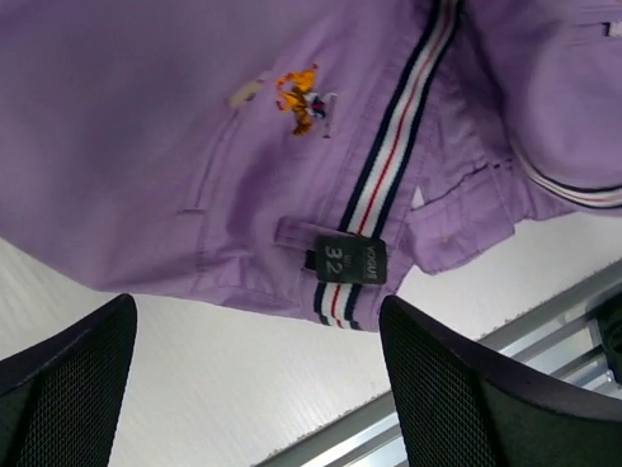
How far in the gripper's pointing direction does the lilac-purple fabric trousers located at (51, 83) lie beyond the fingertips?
71 mm
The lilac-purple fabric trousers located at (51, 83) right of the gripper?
No
